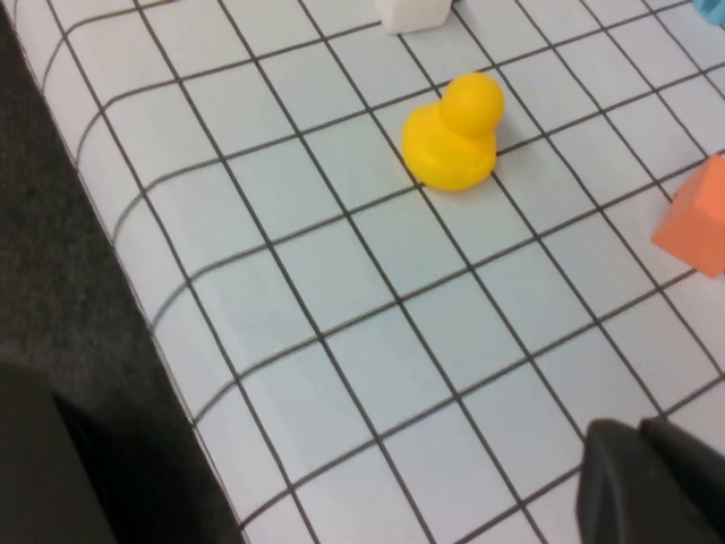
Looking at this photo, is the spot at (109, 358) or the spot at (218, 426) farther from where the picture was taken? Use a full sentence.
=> From the camera's viewpoint, the farther of the spot at (109, 358) and the spot at (218, 426) is the spot at (109, 358).
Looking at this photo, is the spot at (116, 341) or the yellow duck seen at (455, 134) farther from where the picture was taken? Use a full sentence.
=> From the camera's viewpoint, the farther of the spot at (116, 341) and the yellow duck seen at (455, 134) is the spot at (116, 341).
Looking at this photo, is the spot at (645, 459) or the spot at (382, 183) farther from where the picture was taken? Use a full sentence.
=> From the camera's viewpoint, the farther of the spot at (645, 459) and the spot at (382, 183) is the spot at (382, 183).
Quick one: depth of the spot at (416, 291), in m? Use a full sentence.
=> The camera is separated from the spot at (416, 291) by 0.374 meters.
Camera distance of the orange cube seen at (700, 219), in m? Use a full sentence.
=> Measured from the camera, the orange cube seen at (700, 219) is 0.381 meters away.
